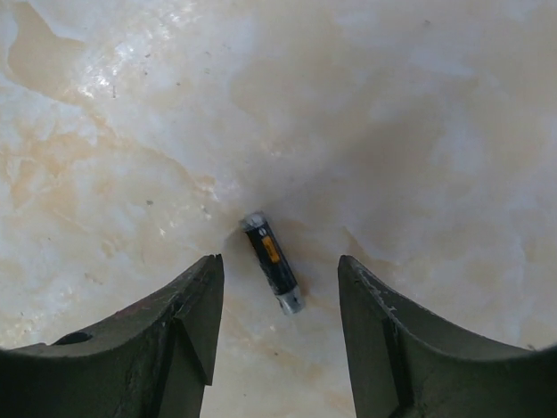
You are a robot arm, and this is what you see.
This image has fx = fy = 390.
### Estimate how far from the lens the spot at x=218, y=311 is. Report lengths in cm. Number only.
13.8

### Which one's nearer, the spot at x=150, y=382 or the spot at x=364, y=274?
spot at x=150, y=382

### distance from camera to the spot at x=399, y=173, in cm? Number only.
14.5

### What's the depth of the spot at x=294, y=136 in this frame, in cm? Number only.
14.7

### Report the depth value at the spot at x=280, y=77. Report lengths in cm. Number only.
14.3

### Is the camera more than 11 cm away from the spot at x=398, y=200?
yes

